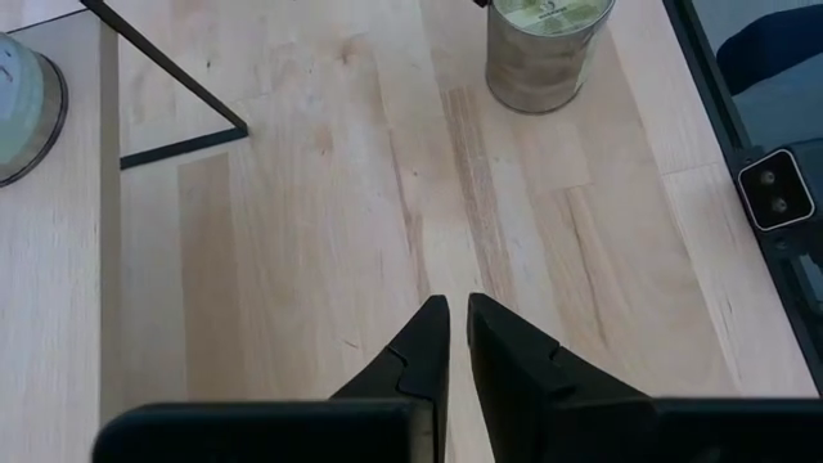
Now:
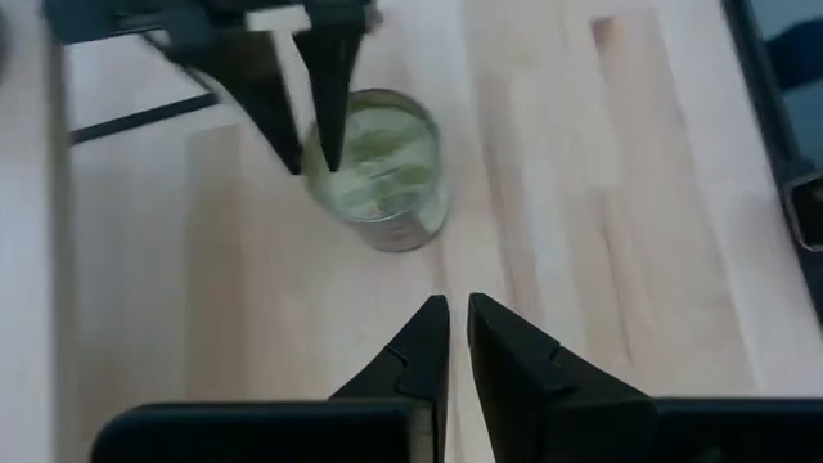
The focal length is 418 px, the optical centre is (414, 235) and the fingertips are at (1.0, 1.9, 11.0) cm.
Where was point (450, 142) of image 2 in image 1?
[423, 149]
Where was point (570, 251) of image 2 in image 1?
[542, 247]
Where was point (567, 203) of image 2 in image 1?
[537, 202]
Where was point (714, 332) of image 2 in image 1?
[683, 314]
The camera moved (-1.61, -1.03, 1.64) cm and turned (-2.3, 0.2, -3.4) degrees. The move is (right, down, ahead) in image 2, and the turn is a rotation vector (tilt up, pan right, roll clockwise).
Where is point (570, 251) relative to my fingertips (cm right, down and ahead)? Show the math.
Same point in image 1: (542, 247)
Lens distortion: small
With the camera's turn undone = (542, 247) rotated by (2.3, -0.2, 3.4) degrees = (540, 238)
Disparity in x = 540 − 570 = -30 px
Pixels from centre = 540 − 414 = 126 px
Depth = (focal length × move right − pixels from centre × move ahead) ÷ disparity = (418 × (-1.61) − 126 × 1.64) ÷ (-30) = (-672.98 − 206.64) ÷ (-30) = -879.62 ÷ (-30) = 29.3 cm
Right of the camera = (x − centre x) × depth ÷ focal length = (570 − 414) × 29.3 ÷ 418 = 10.9 cm
Down from the camera = (y − centre y) × depth ÷ focal length = (251 − 235) × 29.3 ÷ 418 = 1.1 cm
From the fingertips = (right, down, depth) − fingertips = (10.9, 1.1, 29.3) − (1.0, 1.9, 11.0) = (9.9, -0.8, 18.3) cm
Between the fingers? no
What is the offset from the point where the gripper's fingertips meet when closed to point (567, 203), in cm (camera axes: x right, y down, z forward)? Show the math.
Same point in image 1: (537, 202)
Lens distortion: small
With the camera's turn undone = (537, 202) rotated by (2.3, -0.2, 3.4) degrees = (538, 192)
Disparity in x = 538 − 567 = -29 px
Pixels from centre = 538 − 414 = 124 px
Depth = (focal length × move right − pixels from centre × move ahead) ÷ disparity = (418 × (-1.61) − 124 × 1.64) ÷ (-29) = (-672.98 − 203.36) ÷ (-29) = -876.34 ÷ (-29) = 30.2 cm
Right of the camera = (x − centre x) × depth ÷ focal length = (567 − 414) × 30.2 ÷ 418 = 11.1 cm
Down from the camera = (y − centre y) × depth ÷ focal length = (203 − 235) × 30.2 ÷ 418 = -2.3 cm
From the fingertips = (right, down, depth) − fingertips = (11.1, -2.3, 30.2) − (1.0, 1.9, 11.0) = (10.1, -4.2, 19.2) cm
Between the fingers? no
